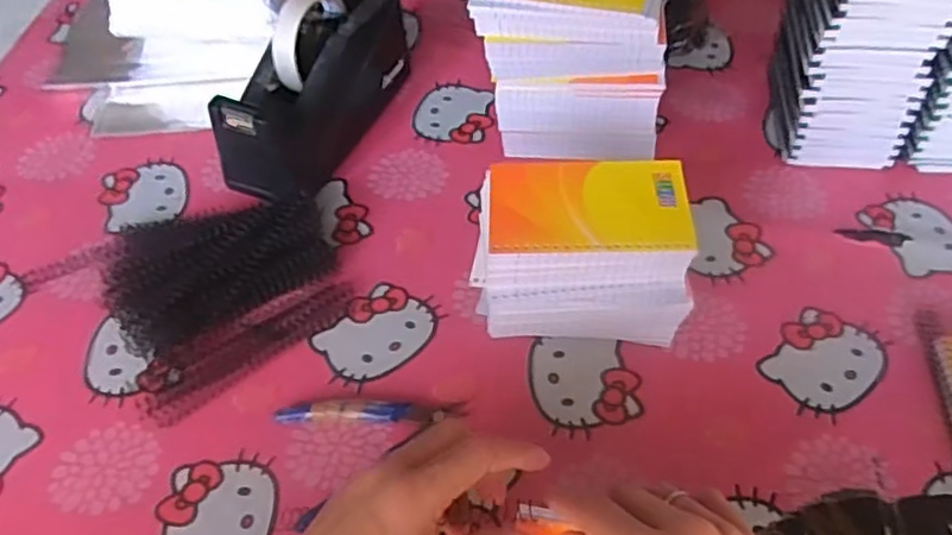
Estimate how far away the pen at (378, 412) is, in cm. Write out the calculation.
Edges: (278, 409), (459, 412)
Physical size across the line of sight ~ 11.9 cm
Size in pixels = sqrt((459 - 278)**2 + (412 - 409)**2) = 181 px
Focal length ~ 740 px
Depth = focal length * physical size / size in pixels = 740 * 11.9 / 181 = 48.7 cm
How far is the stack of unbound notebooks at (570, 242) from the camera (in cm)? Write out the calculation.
Edges: (475, 252), (697, 252)
Physical size across the line of sight ~ 15.5 cm
Size in pixels = 697 - 475 = 222 px
Depth = focal length * physical size / size in pixels = 740 * 15.5 / 222 = 51.7 cm
